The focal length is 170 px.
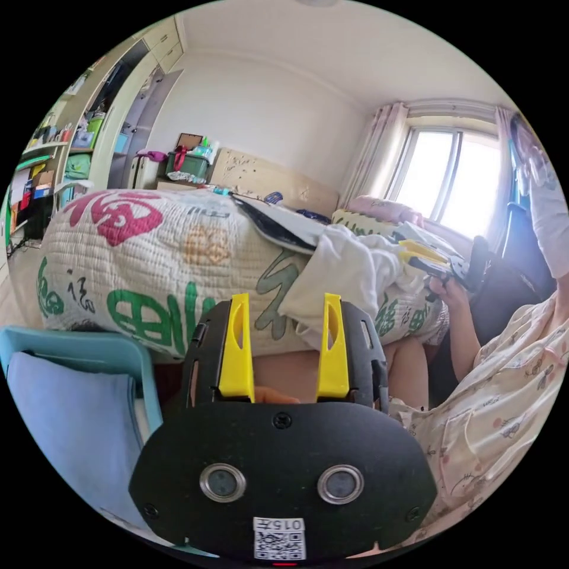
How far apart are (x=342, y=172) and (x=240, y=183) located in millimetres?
2533

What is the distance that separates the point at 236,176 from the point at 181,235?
11.538 ft

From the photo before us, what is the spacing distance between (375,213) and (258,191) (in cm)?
239.3

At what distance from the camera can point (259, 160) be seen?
2860mm

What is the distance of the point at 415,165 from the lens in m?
2.315

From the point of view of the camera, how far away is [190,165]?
215.9cm

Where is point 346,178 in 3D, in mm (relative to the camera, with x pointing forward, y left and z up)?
(3466, -1471, 2781)

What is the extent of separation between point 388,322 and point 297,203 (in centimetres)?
371.6

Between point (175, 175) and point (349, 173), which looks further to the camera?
point (349, 173)

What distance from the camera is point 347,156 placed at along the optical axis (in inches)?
126.92

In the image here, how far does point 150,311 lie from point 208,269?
0.450 feet

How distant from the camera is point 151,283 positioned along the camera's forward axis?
0.232 metres

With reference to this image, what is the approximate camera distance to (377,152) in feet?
8.249

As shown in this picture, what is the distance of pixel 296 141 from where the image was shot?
2.807m

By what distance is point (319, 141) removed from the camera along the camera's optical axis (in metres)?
2.904

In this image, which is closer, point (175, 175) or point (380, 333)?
point (380, 333)

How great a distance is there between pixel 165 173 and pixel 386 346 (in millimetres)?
3820

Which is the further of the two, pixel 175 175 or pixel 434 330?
pixel 175 175

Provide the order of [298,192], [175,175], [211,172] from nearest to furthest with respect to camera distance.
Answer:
[175,175]
[211,172]
[298,192]

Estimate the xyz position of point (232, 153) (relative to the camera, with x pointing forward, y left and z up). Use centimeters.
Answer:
(260.3, 112.3, 278.8)

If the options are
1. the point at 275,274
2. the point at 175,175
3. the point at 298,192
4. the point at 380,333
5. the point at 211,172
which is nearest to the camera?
the point at 275,274

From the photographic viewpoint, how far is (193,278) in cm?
27.7

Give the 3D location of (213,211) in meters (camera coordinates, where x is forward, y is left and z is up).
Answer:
(0.407, 0.208, 0.219)
